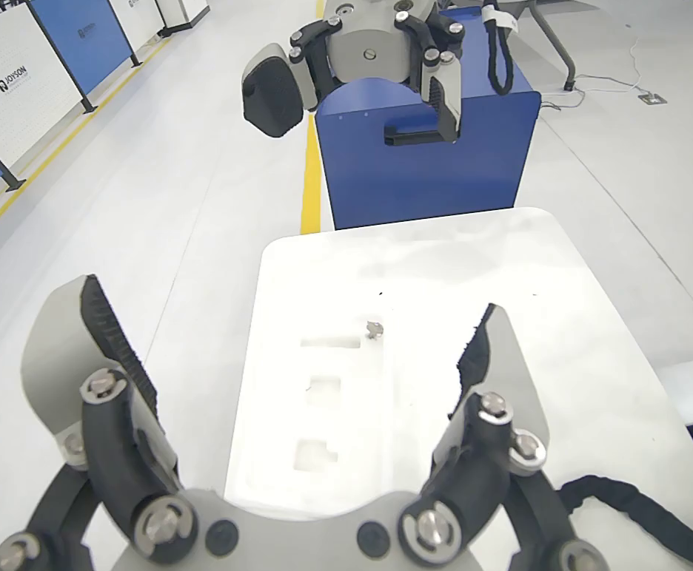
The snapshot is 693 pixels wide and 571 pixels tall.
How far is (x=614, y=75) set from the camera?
2368 millimetres

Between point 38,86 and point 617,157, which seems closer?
point 617,157

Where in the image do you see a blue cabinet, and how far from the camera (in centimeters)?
(426, 166), 75.5 centimeters

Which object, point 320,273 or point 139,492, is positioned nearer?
point 139,492

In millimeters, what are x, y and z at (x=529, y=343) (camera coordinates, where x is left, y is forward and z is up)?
(-275, 565, -88)

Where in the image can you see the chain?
(663,537)

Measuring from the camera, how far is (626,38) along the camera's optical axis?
2.727 metres

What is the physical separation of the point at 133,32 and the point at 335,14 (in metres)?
5.711

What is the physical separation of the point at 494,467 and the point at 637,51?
361.9cm

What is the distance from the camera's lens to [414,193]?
2.633 feet

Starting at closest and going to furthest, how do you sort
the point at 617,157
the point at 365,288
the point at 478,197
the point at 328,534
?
the point at 328,534 → the point at 365,288 → the point at 478,197 → the point at 617,157

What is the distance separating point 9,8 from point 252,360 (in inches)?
163.90

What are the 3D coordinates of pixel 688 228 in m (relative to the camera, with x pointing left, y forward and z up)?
(-1.357, 1.483, 0.225)

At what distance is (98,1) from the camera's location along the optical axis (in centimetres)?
355.1

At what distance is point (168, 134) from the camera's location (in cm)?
272.4

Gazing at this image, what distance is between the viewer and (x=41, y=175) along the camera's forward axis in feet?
8.592

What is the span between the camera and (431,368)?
1.819 feet

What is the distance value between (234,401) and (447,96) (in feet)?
3.979

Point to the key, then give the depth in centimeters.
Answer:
[373,329], 57.3 centimeters

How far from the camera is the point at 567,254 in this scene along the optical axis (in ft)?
2.201
